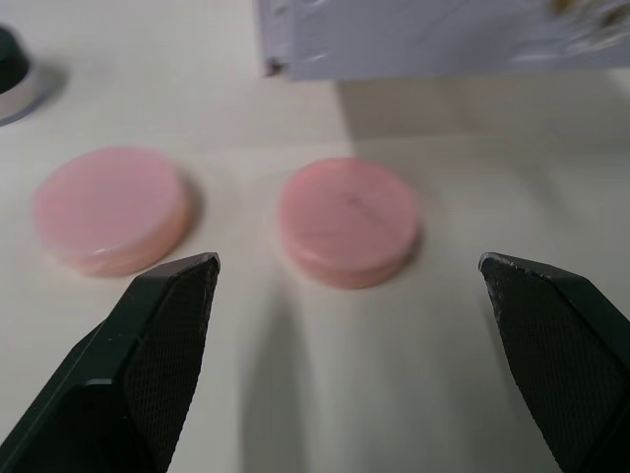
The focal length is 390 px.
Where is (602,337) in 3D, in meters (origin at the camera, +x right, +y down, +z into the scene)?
(0.046, 0.017, 0.061)

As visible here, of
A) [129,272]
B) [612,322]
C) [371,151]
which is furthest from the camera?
[371,151]

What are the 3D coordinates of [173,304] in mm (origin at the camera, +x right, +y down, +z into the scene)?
(-25, 13, 71)

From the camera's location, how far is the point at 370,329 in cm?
13.0

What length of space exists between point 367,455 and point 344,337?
0.035 metres

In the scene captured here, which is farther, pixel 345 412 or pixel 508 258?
pixel 345 412

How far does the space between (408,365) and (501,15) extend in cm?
10.2

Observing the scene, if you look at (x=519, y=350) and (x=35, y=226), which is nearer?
(x=519, y=350)

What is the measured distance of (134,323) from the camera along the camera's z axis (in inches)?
2.47

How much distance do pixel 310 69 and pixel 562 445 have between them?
10.4cm

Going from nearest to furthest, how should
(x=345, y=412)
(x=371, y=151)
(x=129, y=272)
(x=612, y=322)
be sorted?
(x=612, y=322) → (x=345, y=412) → (x=129, y=272) → (x=371, y=151)

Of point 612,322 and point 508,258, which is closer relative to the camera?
point 612,322

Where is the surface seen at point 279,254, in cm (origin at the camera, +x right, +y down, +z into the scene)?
(-1.2, 0.8, 14.5)

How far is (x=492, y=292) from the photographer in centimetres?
9.6

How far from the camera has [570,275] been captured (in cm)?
7.6

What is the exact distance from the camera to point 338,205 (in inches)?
5.76

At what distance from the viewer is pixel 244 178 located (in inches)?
6.61

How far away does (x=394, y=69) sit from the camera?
11.1cm

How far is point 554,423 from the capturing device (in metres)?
0.070

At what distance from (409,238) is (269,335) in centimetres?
5.8

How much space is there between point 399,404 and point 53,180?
14.9 centimetres

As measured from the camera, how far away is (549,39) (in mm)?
103

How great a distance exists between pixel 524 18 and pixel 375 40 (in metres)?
0.039
